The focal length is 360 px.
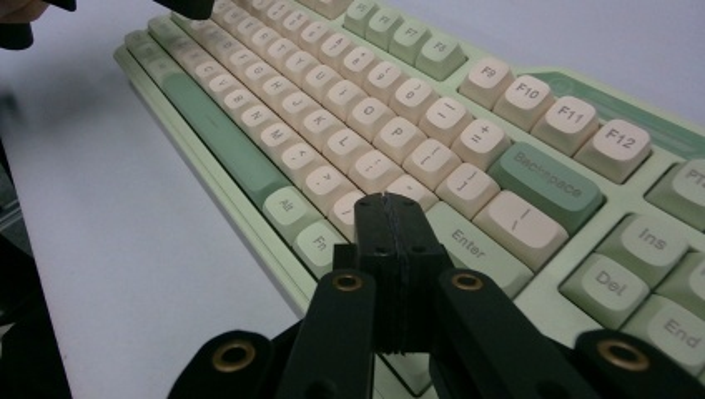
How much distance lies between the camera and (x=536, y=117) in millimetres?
143

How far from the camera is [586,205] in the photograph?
0.393 feet

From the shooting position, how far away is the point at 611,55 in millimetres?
198

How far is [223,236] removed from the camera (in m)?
0.18

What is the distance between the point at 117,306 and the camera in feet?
0.55

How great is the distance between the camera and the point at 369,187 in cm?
14.6

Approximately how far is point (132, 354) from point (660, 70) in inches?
11.42

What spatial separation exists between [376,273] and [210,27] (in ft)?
0.73

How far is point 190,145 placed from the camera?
18.6 centimetres

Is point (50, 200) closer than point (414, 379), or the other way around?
point (414, 379)

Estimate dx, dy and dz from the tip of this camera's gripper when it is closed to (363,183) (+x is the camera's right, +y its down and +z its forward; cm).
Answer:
(-0.4, -1.3, 3.5)

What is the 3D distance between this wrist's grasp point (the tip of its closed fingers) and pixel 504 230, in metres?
0.04

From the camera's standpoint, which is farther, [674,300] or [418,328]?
[674,300]

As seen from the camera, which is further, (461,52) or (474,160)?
(461,52)

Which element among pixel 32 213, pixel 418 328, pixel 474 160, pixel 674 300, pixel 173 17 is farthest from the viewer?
pixel 173 17

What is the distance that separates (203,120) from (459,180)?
13.2 centimetres

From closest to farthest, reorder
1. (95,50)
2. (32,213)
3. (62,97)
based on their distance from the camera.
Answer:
(32,213)
(62,97)
(95,50)

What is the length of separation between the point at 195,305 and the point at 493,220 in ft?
0.43

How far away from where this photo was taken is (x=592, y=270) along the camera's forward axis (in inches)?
4.39

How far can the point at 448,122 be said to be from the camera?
0.489 ft

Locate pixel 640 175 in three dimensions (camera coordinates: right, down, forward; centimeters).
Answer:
(10.3, -0.8, 12.8)

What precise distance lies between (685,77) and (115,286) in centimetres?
30.2

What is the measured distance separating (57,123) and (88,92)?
3.3cm

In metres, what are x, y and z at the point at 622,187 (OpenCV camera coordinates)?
(0.096, -0.004, 0.127)

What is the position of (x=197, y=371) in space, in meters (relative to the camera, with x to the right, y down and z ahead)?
(-0.022, 0.024, 0.051)

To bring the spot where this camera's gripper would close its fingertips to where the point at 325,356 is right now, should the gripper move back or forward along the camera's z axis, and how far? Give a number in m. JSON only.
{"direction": "back", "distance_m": 0.062}

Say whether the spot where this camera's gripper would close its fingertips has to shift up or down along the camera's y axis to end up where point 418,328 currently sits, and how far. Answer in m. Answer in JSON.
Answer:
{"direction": "down", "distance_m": 0.020}
